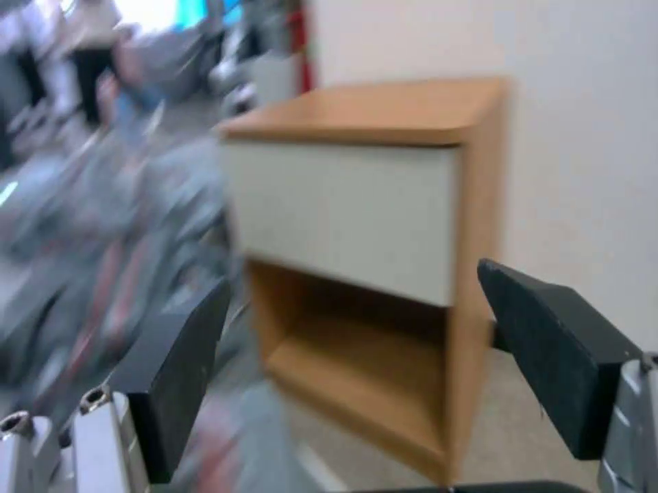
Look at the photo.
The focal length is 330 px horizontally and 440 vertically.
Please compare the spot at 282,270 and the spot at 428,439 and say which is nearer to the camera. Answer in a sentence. The nearer one is the spot at 428,439.
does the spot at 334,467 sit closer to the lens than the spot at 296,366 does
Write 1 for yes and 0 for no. 1
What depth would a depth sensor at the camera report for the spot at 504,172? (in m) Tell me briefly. Approximately 0.645 metres.
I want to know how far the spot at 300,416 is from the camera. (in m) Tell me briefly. About 0.687 metres from the camera.
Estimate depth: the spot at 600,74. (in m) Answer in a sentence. That's 0.529 metres.
